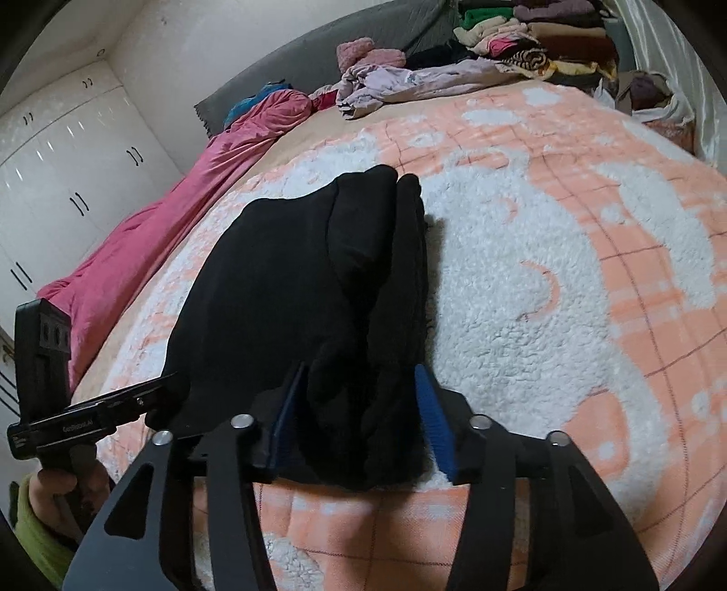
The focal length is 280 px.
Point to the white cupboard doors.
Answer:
(68,159)

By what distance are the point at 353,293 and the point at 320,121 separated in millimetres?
1136

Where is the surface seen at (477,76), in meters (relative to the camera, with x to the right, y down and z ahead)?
(0.304, -0.581, 0.505)

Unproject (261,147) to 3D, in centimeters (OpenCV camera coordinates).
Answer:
(-43.5, -66.3, 103.7)

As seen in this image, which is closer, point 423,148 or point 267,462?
point 267,462

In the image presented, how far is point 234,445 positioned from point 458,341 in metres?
0.116

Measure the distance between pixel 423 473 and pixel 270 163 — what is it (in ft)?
2.947

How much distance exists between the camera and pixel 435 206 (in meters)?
0.232

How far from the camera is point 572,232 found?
14.4cm

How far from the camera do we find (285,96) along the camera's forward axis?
1.263m

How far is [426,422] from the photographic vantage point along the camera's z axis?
9.4 centimetres

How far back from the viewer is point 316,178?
0.421 meters

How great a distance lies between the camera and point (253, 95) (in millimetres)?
1553

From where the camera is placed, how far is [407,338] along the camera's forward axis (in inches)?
5.18

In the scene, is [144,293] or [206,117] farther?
[206,117]

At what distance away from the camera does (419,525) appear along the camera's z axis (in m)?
0.092

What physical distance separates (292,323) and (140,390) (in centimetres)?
12.5

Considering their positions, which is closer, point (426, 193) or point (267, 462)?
point (267, 462)
